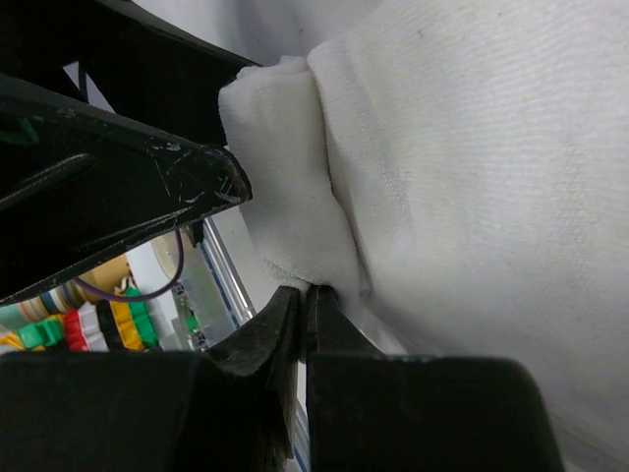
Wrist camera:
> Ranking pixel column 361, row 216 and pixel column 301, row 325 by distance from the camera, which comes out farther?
pixel column 361, row 216
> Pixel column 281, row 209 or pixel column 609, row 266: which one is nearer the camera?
pixel column 609, row 266
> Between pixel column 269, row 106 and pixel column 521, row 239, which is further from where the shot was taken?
pixel column 269, row 106
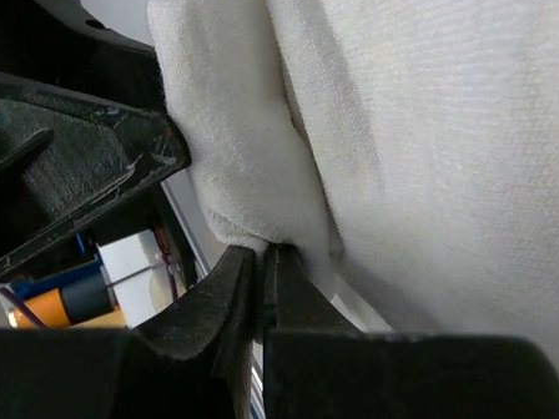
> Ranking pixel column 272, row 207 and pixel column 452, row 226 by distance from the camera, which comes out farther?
pixel column 272, row 207
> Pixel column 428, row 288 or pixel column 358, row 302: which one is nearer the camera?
pixel column 428, row 288
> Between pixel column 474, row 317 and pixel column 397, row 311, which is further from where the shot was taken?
pixel column 397, row 311
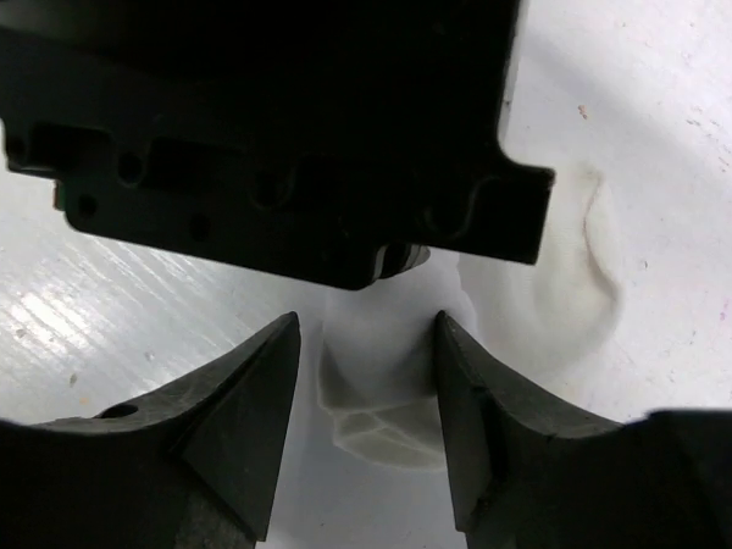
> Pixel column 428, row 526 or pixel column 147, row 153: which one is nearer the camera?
pixel column 147, row 153
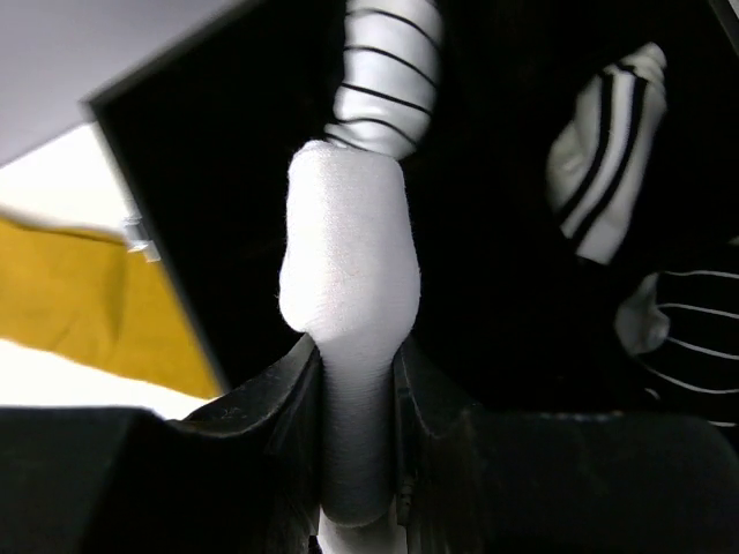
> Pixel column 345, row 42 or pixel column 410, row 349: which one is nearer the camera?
pixel column 410, row 349
